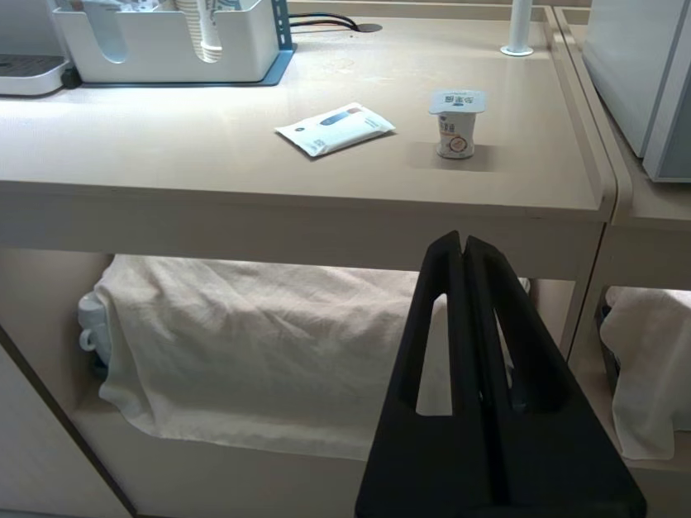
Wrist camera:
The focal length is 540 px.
The depth of the spot at [26, 512] is 1309 millimeters.
The depth of the spot at [34, 44] is 908 millimeters.
The depth of the spot at [251, 87] is 840 millimeters.
The depth of the spot at [607, 369] is 943 millimeters.
The depth of the spot at [321, 203] is 591 millimeters.
The depth of the spot at [57, 273] is 948 millimeters.
